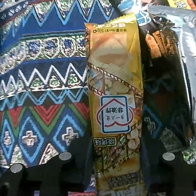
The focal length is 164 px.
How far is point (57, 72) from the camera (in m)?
0.146
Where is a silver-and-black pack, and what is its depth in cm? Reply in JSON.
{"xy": [191, 74], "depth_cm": 11.7}
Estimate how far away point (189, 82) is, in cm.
11.7
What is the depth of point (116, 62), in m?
0.095
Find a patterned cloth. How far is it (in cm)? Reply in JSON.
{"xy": [36, 74], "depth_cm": 14.1}
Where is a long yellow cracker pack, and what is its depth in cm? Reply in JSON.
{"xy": [113, 90], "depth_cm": 9.6}
